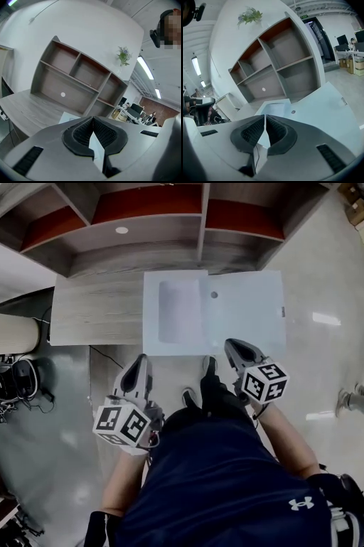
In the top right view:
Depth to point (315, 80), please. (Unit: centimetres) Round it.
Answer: 39 cm
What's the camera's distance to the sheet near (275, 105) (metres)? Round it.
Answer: 0.43 m
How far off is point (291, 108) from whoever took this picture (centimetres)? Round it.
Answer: 36 cm
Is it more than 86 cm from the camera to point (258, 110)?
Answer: no
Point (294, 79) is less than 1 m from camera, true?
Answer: yes
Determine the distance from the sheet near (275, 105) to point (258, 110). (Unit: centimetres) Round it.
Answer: 14 cm
